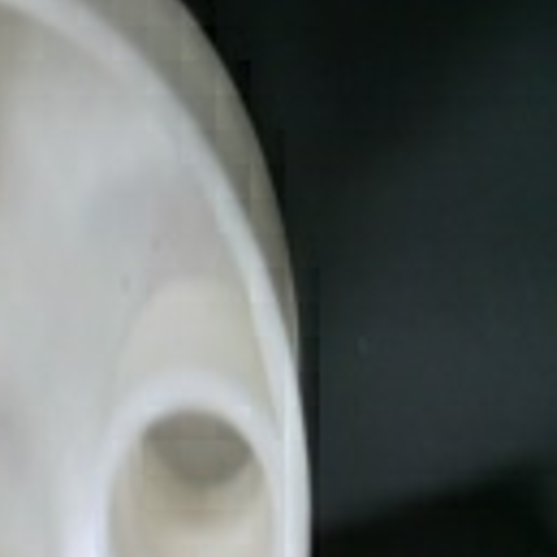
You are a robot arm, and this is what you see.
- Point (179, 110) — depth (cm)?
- 9.2cm
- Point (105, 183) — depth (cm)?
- 11.2cm
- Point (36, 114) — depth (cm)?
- 10.6cm
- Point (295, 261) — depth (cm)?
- 12.6cm
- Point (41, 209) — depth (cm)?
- 11.1cm
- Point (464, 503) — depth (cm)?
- 14.0cm
